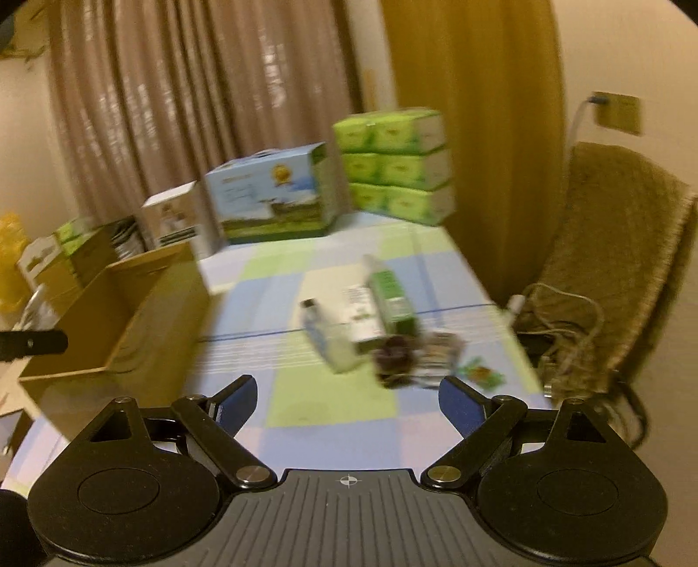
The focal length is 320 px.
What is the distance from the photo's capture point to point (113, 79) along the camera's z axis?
111.5 centimetres

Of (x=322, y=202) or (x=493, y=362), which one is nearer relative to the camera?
(x=493, y=362)

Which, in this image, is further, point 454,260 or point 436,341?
point 454,260

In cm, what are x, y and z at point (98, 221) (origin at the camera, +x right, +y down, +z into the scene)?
(-164.4, -53.2, 163.8)

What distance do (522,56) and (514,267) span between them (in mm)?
664

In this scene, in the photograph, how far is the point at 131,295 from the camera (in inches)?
22.77

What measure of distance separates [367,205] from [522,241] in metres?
0.515

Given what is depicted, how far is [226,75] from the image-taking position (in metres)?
1.244

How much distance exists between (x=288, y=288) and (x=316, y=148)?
0.331 meters

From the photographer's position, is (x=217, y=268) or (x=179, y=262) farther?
(x=217, y=268)

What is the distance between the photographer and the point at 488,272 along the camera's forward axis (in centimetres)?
96.7

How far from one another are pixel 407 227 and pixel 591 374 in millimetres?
603

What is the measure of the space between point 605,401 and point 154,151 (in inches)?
80.34

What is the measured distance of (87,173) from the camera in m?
1.457

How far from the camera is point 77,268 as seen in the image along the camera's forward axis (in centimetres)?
102.0

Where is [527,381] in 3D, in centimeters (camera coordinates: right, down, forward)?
(20.9, 9.2, 33.2)

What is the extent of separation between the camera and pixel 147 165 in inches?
56.53

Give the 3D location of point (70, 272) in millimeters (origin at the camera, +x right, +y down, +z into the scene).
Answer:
(-1154, -123, 984)

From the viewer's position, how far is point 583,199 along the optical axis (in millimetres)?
649

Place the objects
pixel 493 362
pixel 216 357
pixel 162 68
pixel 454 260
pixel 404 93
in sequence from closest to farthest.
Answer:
pixel 493 362 < pixel 216 357 < pixel 454 260 < pixel 404 93 < pixel 162 68

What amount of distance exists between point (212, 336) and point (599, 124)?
1.010 m

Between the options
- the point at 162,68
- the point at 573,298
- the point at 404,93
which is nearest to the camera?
the point at 404,93

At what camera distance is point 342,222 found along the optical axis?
2.664 feet
